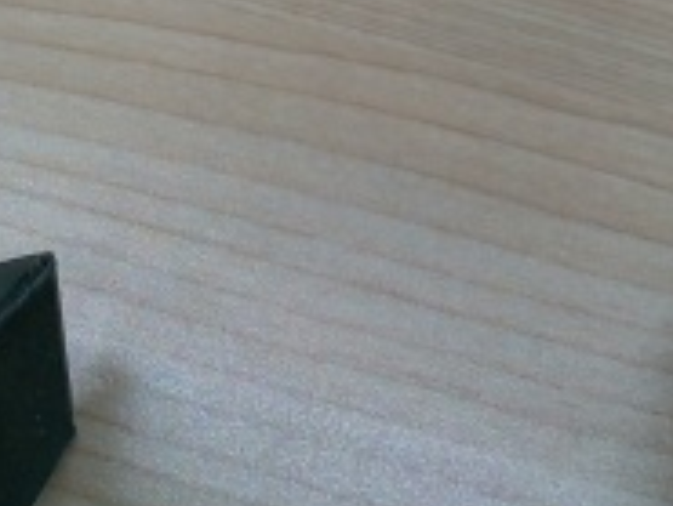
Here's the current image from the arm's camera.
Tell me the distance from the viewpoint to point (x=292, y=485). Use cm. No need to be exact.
~10 centimetres

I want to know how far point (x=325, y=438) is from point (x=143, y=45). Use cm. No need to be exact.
~7 centimetres

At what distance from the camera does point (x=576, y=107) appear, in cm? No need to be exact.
~12 centimetres

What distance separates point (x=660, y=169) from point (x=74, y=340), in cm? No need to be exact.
~9 centimetres

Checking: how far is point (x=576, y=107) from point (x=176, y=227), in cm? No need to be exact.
~6 centimetres

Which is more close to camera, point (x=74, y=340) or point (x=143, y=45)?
Point (x=74, y=340)

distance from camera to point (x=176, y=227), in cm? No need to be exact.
~11 centimetres

